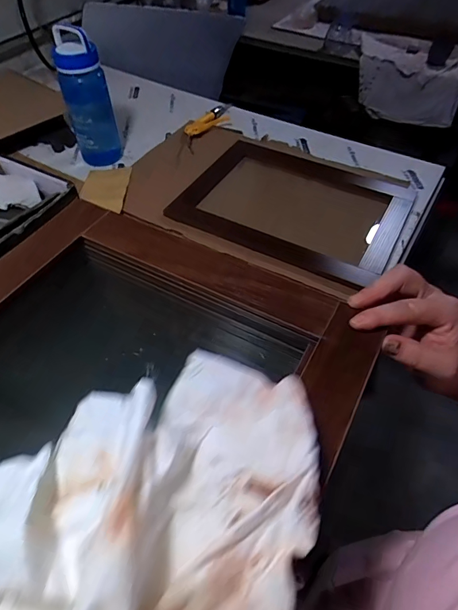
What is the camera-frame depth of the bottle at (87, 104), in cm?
92.8
